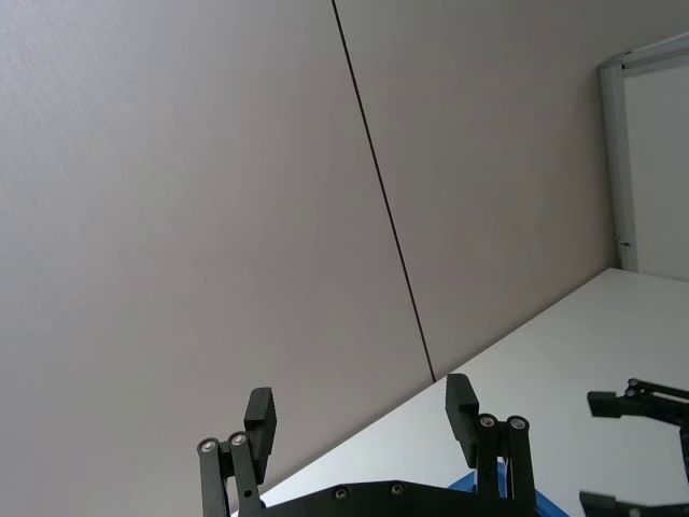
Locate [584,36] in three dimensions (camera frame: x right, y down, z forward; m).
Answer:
(0.363, -0.330, 0.642)

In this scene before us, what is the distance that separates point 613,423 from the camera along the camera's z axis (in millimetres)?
464

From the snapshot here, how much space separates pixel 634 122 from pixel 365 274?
48.4 cm

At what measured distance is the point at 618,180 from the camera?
0.69 m

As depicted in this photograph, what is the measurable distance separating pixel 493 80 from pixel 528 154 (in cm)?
12.6

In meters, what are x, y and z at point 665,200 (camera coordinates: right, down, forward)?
(0.491, -0.079, 0.645)

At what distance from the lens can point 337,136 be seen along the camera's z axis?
0.50 metres

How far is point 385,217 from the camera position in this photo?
55.0 cm

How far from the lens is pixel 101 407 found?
42.0 centimetres

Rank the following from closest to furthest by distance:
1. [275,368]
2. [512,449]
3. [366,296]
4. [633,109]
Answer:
[512,449] → [275,368] → [366,296] → [633,109]

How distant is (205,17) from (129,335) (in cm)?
32.7

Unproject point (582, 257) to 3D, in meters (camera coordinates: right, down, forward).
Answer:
(0.413, 0.010, 0.735)

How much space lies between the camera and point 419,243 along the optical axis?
582 mm

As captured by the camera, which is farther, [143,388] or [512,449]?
[143,388]

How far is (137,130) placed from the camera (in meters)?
0.41

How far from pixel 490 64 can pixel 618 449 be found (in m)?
0.49

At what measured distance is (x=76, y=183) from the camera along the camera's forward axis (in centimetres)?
38.9

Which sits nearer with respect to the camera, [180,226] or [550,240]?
[180,226]

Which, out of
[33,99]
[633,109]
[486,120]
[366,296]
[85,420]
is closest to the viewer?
[33,99]

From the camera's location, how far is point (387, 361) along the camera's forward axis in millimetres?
587

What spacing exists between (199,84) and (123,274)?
0.20 m

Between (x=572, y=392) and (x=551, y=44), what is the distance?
49.0 cm

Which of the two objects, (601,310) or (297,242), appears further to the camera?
(601,310)
